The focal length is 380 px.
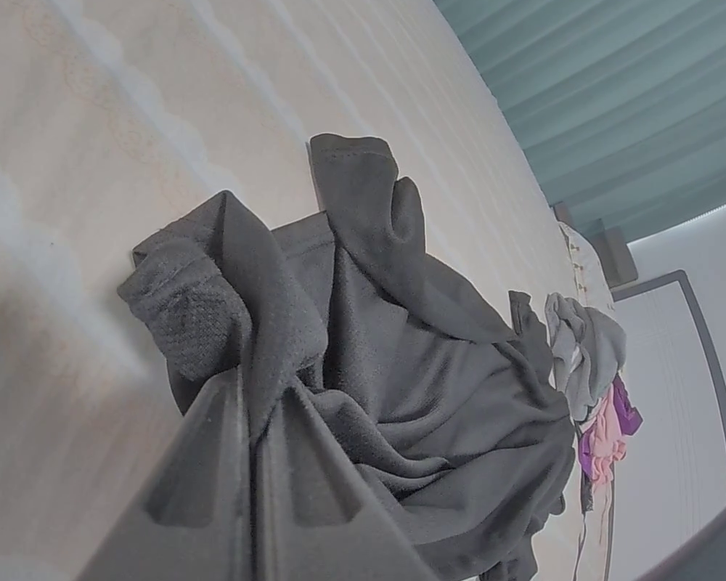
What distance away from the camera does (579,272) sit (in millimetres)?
1320

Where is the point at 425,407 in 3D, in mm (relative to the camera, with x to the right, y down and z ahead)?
(39, 72, 242)

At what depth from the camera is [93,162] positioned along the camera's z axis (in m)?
0.099

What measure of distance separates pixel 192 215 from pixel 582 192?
1983 millimetres

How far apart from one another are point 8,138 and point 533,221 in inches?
37.73

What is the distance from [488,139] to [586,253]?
0.922 meters

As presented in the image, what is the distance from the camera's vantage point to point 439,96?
49.2 centimetres

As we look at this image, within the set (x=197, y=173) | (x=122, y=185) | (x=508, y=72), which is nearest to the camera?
(x=122, y=185)

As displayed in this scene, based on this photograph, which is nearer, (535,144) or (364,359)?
(364,359)

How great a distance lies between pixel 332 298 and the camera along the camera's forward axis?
192 mm

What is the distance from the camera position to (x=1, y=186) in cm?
7.3

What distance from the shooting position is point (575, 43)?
1225 mm

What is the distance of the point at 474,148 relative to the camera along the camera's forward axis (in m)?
0.567

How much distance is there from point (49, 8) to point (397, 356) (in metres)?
0.250

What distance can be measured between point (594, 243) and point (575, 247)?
53.3 centimetres

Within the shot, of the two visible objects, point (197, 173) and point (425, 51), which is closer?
point (197, 173)

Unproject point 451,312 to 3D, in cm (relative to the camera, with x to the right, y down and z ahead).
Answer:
(6.5, 1.7, 28.9)

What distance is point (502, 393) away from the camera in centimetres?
38.0

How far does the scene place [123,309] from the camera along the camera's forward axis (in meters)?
0.105

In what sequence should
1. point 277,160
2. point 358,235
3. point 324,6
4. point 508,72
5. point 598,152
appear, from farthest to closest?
1. point 598,152
2. point 508,72
3. point 324,6
4. point 358,235
5. point 277,160

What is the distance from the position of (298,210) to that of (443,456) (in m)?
0.190

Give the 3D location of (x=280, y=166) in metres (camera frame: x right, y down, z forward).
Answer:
(-0.041, -0.062, 0.182)

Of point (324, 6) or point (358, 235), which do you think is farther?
point (324, 6)
